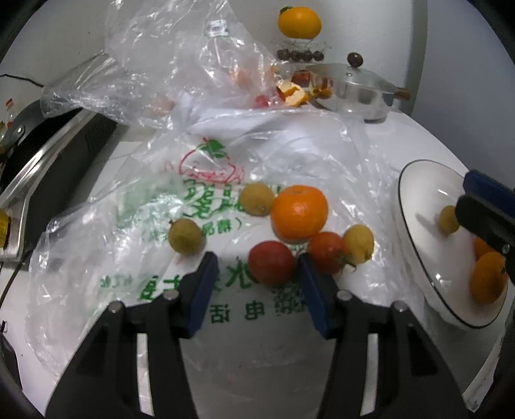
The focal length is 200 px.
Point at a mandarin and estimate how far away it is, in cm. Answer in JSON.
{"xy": [299, 211], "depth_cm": 11.4}
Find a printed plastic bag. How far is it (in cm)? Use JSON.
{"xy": [155, 199], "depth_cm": 15.9}
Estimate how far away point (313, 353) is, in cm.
8.8
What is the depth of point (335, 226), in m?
0.139
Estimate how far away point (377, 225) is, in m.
0.131
